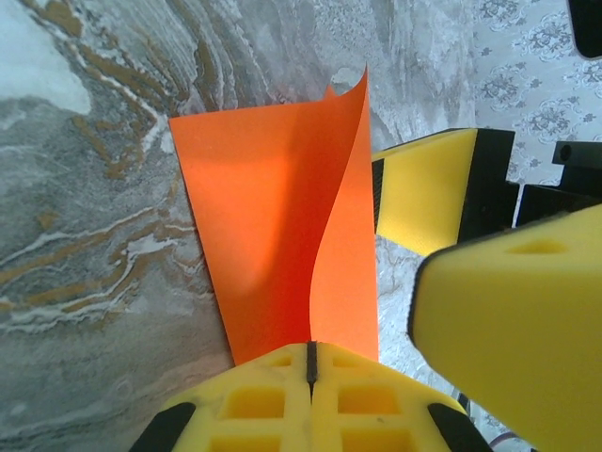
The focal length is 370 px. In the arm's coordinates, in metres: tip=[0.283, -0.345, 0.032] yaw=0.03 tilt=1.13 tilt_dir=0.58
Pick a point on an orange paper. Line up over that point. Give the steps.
Orange paper: at (278, 174)
Spot straight below the gripper: (262, 356)
Offset right in the image ~ 0.005 m
Offset up in the image ~ 0.051 m
Image right, in the arm's axes = (cos(yaw), sin(yaw)) = (cos(0.03), sin(0.03)) = (1.000, 0.030)
Image up, in the arm's axes = (-sin(yaw), cos(yaw)) = (-0.030, 1.000)
Move = offset right * image right + offset up * image up = 0.005 * (1.000, 0.030) + 0.051 * (-0.030, 1.000) = (0.003, 0.051) m
New position = tip + move = (0.283, -0.345) + (0.003, 0.051) = (0.286, -0.294) m
Length of the move = sqrt(0.003**2 + 0.051**2) = 0.051 m
Lined up before the move (within 0.02 m)? 0.051 >= 0.02, so no
